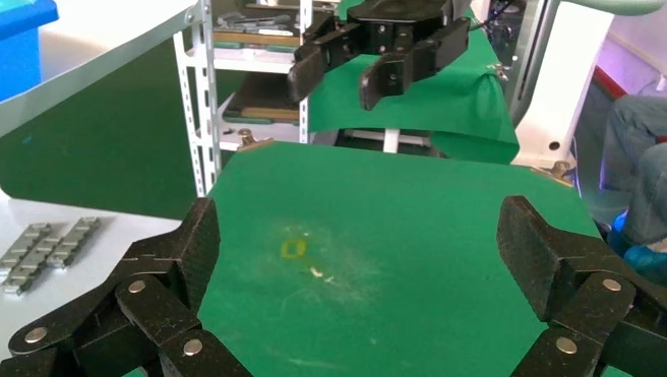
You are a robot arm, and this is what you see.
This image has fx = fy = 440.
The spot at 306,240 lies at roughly 0.6 m from the camera.
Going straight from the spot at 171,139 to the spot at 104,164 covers 0.4 m.
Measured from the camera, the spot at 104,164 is 2.1 m away.
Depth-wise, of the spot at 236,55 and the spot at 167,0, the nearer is the spot at 167,0.
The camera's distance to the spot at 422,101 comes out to 1.4 m.
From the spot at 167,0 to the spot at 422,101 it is 0.9 m.
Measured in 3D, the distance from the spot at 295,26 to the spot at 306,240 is 1.3 m.
